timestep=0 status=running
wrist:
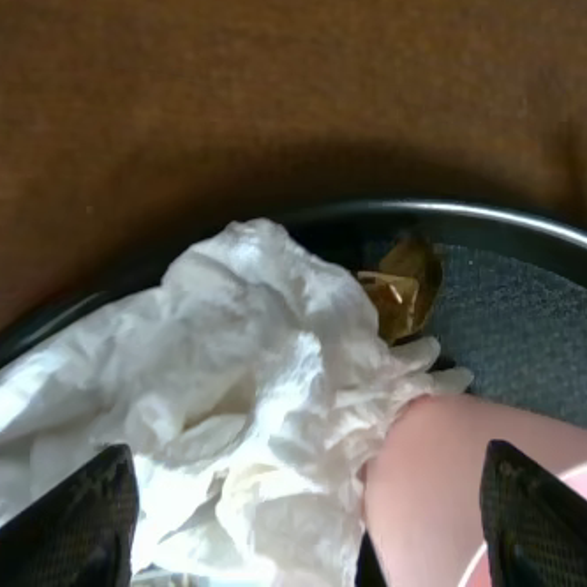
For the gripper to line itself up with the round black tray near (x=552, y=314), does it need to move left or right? right
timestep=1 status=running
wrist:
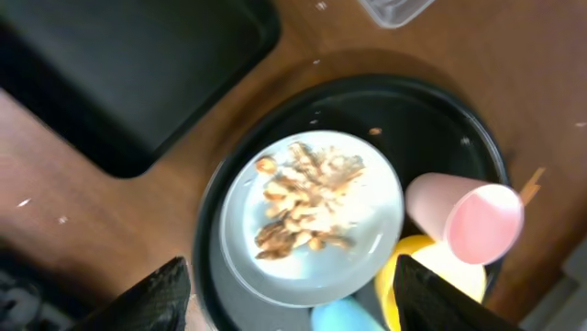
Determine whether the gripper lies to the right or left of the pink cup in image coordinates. left
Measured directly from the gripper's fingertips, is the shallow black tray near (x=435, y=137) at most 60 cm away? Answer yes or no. yes
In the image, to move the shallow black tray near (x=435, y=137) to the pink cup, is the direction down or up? down
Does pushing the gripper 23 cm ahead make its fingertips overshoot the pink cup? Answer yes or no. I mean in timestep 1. yes
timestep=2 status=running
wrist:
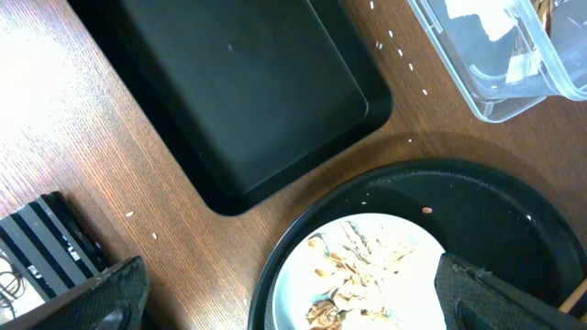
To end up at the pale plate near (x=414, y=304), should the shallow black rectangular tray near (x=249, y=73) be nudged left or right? right
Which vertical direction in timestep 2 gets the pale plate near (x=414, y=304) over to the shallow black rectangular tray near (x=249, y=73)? up
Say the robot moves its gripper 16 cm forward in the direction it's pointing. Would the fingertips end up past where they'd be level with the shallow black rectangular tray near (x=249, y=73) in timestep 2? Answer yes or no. no
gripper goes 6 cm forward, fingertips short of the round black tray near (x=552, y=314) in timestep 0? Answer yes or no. yes
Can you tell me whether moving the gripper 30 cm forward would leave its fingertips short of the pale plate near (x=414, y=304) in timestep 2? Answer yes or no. no
